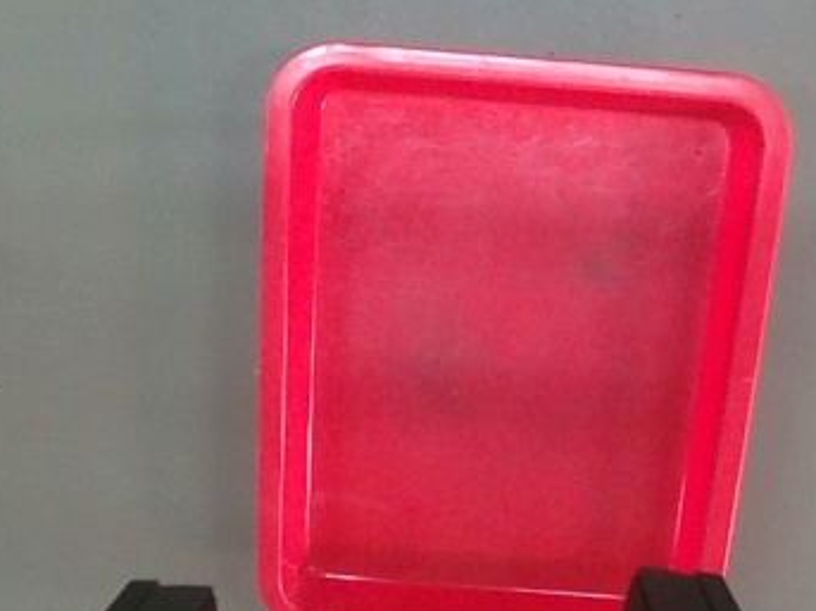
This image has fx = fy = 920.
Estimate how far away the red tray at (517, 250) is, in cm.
49.1
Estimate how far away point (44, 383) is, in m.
0.529
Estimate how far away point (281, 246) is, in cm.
47.9
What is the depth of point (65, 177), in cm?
50.0
